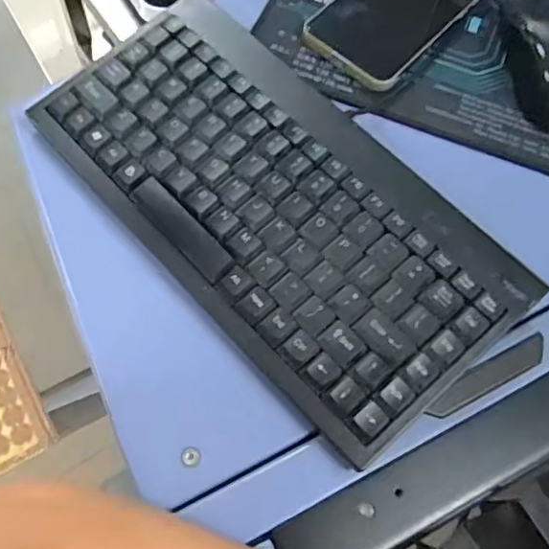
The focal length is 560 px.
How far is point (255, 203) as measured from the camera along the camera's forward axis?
1.090 feet

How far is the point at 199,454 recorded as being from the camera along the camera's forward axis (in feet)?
0.958

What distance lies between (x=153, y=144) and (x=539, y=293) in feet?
0.777

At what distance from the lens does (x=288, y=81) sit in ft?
1.201

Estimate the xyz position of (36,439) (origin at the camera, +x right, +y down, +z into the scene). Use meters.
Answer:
(-0.247, 0.171, 0.544)

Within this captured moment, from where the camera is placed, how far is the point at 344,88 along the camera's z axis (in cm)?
39.9

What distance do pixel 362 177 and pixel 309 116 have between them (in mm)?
52

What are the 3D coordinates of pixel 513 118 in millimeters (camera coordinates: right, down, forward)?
(155, -101, 399)

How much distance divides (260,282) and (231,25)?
0.179 metres

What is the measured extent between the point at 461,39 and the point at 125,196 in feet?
0.861

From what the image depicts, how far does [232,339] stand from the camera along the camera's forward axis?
1.011 ft

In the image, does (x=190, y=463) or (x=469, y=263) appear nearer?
(x=190, y=463)

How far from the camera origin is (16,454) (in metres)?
0.536

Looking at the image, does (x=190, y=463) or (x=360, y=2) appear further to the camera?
(x=360, y=2)

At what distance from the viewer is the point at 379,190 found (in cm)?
34.1

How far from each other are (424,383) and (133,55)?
27.0 centimetres

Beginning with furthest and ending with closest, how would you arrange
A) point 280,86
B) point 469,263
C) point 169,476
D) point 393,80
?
point 393,80
point 280,86
point 469,263
point 169,476

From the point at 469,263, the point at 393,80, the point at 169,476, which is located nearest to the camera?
the point at 169,476

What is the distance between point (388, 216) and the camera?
0.331 m

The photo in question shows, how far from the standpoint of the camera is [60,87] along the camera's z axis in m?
0.357

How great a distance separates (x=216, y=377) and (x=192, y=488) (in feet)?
0.197

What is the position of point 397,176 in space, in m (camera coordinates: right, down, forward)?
(0.070, -0.056, 0.346)

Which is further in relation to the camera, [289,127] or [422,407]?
[289,127]
